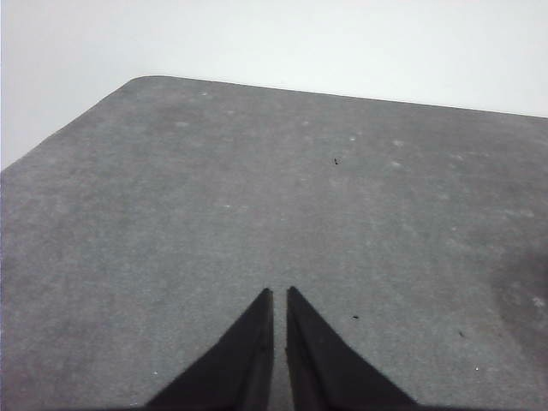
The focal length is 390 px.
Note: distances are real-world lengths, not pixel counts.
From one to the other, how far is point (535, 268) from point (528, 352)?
0.105 meters

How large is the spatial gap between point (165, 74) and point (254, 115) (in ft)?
0.750

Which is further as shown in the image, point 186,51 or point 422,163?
point 186,51

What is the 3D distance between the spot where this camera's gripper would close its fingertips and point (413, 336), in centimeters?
18.1

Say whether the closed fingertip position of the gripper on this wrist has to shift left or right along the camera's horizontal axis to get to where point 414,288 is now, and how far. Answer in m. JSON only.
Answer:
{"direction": "right", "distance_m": 0.105}

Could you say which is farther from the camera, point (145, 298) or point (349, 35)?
point (349, 35)

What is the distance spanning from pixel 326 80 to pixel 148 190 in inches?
17.30

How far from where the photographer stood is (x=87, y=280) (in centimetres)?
28.7

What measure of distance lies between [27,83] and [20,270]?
0.566m

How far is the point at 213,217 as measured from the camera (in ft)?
1.202

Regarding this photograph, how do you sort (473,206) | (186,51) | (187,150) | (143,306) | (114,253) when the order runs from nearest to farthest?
(143,306)
(114,253)
(473,206)
(187,150)
(186,51)

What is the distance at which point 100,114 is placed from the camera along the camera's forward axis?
557 mm

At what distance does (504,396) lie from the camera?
235 millimetres

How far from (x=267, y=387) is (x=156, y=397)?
46 mm

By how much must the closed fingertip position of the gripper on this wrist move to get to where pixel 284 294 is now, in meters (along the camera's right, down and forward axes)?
(0.002, 0.037, 0.169)

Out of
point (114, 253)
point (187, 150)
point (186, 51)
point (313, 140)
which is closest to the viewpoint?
point (114, 253)

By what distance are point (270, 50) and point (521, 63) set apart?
43.8cm

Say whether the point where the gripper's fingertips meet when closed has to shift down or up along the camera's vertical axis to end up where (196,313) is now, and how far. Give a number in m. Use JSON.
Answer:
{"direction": "down", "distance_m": 0.045}

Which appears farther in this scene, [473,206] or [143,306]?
[473,206]

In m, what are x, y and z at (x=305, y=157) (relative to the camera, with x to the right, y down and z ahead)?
(0.032, -0.062, 0.496)

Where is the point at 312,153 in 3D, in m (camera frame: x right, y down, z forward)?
(0.041, -0.068, 0.505)

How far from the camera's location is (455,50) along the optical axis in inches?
26.43

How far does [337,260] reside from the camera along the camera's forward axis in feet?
1.079

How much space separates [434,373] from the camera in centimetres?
24.5

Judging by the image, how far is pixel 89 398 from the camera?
0.214m

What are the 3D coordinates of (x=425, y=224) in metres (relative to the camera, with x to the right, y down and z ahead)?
(0.145, 0.019, 0.388)

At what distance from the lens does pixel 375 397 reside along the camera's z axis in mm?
68
